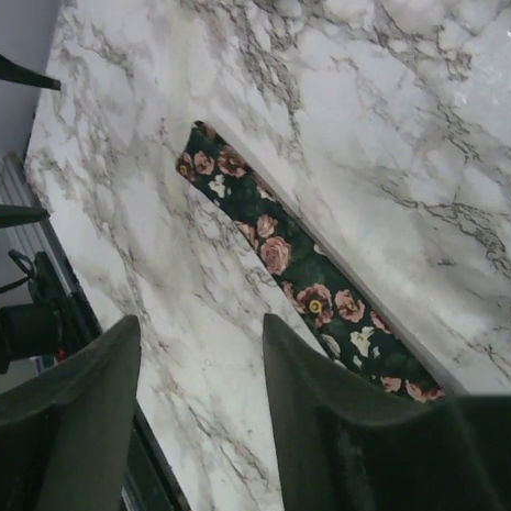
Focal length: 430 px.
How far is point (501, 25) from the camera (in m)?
0.172
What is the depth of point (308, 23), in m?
0.239
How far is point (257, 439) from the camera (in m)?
0.291
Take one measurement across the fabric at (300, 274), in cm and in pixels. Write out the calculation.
True size ~ 3.2 cm
Edges: (282, 290), (323, 255)
Apparent size = sqrt((323 - 282)**2 + (290 - 255)**2) = 54 px
